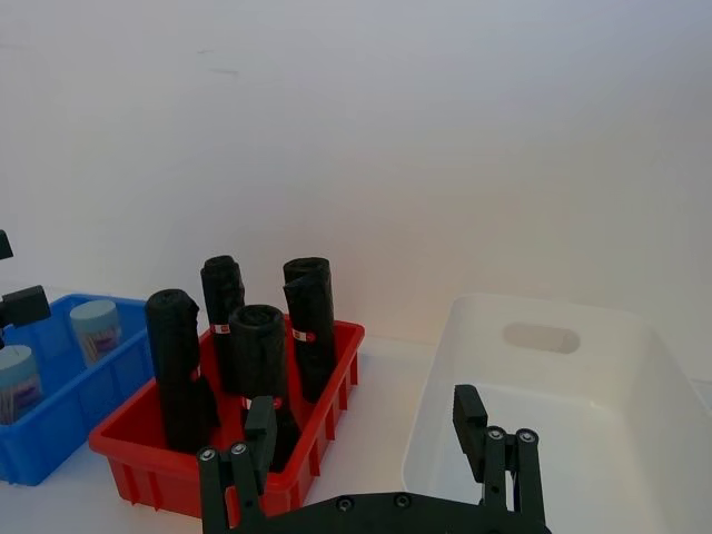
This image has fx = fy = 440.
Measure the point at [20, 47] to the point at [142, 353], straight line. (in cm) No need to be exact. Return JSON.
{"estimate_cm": 48}
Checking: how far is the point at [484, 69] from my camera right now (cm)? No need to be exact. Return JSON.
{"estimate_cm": 46}
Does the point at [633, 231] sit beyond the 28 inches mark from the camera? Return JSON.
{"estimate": false}
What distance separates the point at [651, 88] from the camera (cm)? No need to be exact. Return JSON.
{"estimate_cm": 42}
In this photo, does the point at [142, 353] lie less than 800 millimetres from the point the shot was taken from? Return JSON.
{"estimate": true}
